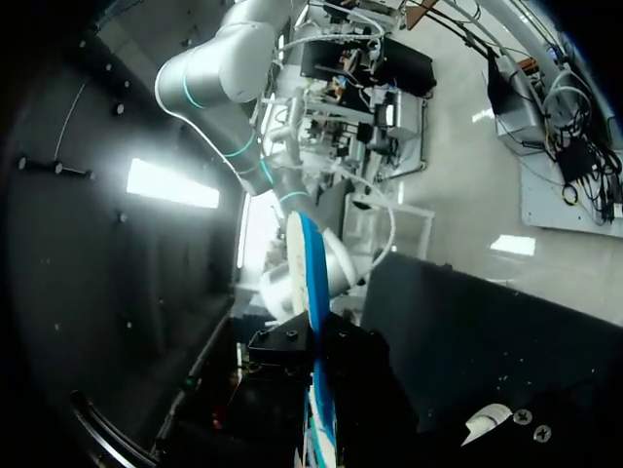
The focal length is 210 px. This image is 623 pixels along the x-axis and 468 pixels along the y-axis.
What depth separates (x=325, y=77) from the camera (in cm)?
162.1

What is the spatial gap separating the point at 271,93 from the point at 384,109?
415.6 centimetres

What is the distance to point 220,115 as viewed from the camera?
0.893 ft

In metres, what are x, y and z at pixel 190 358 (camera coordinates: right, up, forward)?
(-2.440, -2.266, 2.906)

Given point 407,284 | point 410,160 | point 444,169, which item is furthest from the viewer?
point 410,160

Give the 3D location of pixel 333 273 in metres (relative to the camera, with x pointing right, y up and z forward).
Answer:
(0.025, -0.053, 0.325)

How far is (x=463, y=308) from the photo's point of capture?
26.2 cm

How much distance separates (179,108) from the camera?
0.221 meters

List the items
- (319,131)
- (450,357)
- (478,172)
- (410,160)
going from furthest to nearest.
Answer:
(319,131), (410,160), (478,172), (450,357)

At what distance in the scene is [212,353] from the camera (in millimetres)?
3753

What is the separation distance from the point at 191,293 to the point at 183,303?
0.367 meters

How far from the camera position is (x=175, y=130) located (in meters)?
2.165

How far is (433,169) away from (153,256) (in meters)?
3.662

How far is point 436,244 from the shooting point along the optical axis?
1.297 m

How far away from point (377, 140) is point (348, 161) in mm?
1124

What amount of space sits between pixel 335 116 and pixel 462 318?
214.0 centimetres

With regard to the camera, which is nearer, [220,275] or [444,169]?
[444,169]

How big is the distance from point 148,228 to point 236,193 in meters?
2.841

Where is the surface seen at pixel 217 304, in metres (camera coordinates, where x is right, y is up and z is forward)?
(-2.706, -1.749, 4.917)

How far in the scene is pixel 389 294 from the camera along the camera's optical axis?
0.525 metres

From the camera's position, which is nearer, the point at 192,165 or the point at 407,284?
the point at 407,284

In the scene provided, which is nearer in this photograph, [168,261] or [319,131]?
[168,261]

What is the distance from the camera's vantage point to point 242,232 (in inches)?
198.15
